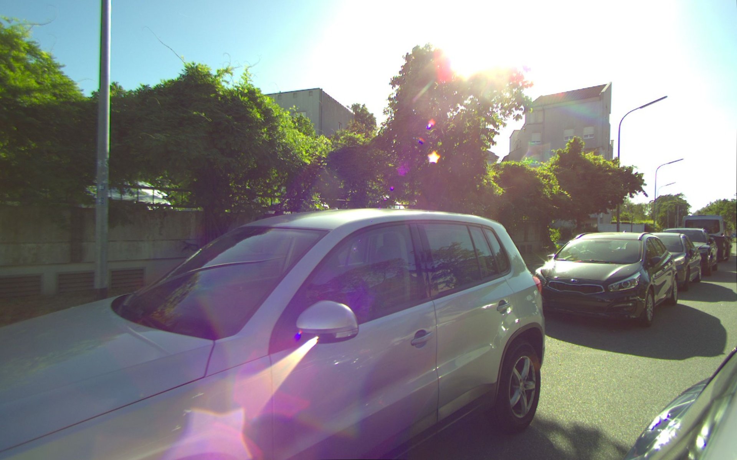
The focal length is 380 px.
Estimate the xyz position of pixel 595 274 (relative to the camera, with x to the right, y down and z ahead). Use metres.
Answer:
(3.68, 0.75, 6.06)

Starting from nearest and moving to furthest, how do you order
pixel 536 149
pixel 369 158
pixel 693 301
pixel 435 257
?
pixel 435 257, pixel 693 301, pixel 369 158, pixel 536 149

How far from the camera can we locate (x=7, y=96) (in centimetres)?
562

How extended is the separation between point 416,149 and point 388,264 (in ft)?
29.0

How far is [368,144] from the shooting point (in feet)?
39.1

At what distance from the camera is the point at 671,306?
7410mm

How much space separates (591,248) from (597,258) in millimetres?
814

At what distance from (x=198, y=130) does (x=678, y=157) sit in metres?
50.2

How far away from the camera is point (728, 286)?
403 inches

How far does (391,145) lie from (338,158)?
2273 mm

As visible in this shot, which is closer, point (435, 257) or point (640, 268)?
point (435, 257)

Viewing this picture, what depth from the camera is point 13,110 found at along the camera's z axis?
5535 millimetres

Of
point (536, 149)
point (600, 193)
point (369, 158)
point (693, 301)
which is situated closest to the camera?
point (693, 301)

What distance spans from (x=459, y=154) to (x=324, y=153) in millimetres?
4383

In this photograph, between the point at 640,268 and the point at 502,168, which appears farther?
the point at 502,168

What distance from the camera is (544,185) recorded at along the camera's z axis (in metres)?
17.5

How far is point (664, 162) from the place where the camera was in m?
41.6

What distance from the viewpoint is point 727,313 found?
6.82m

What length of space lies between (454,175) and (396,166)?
6.77ft

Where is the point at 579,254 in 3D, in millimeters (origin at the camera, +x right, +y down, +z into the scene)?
(4053, 527, 7163)

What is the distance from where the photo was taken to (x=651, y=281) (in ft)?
19.5

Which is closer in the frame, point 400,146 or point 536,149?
point 400,146

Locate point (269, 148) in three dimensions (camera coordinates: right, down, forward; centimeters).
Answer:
(-208, -164, 841)
